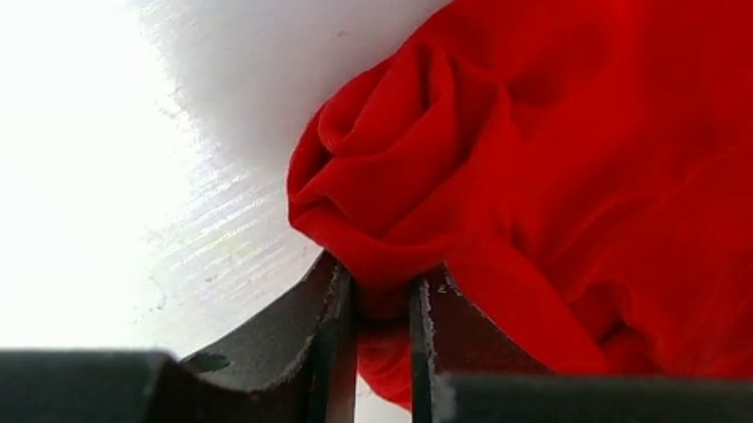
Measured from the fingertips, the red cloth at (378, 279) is 1.6 cm away.
